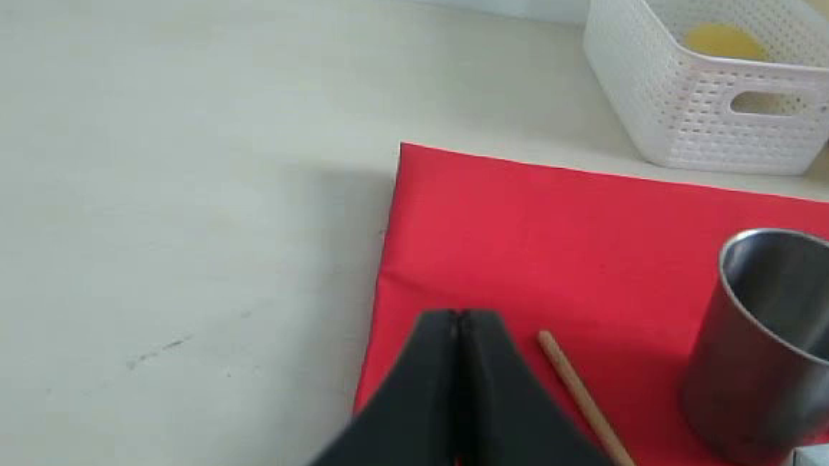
Which way, right or left, is the correct direction to pan the camera to centre the cup? right
From the wrist camera's view, on which side of the gripper, right or left, could another object sit without sharing the cup's side? left
